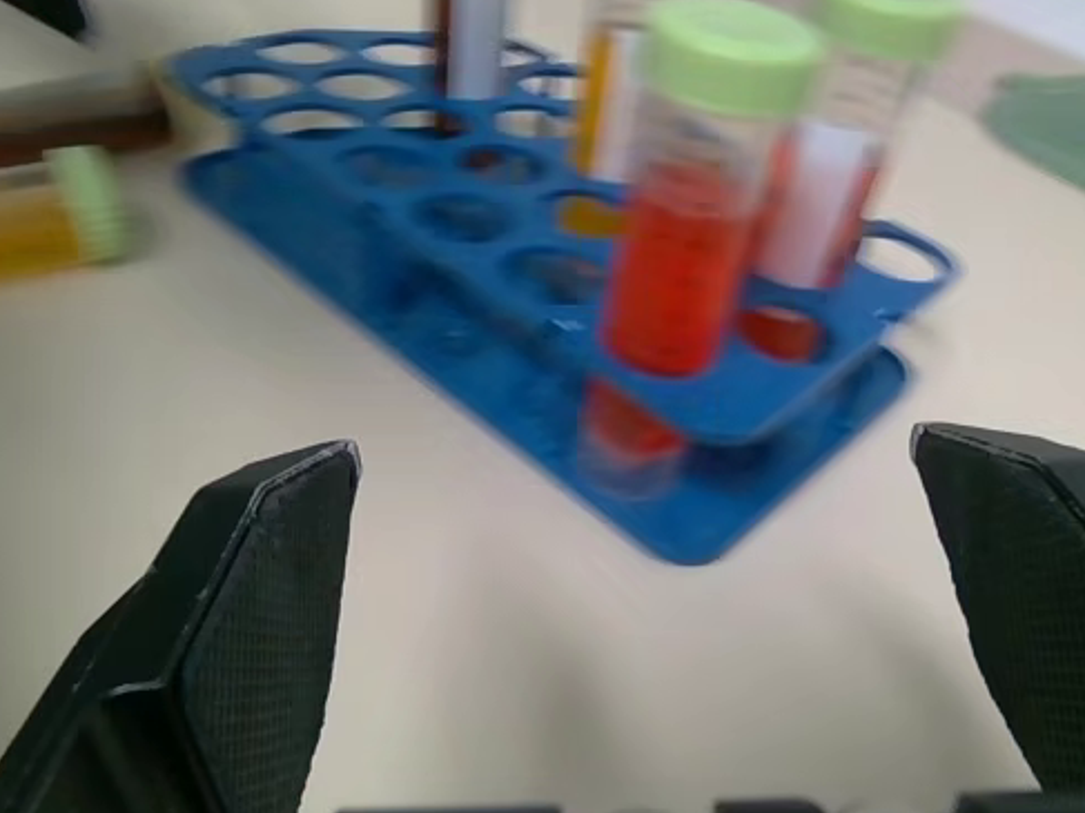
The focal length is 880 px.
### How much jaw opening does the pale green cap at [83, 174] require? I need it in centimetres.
1.6 cm

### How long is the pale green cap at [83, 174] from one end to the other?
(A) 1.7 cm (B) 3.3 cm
B

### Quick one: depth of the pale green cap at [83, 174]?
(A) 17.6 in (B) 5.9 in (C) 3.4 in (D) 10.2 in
D

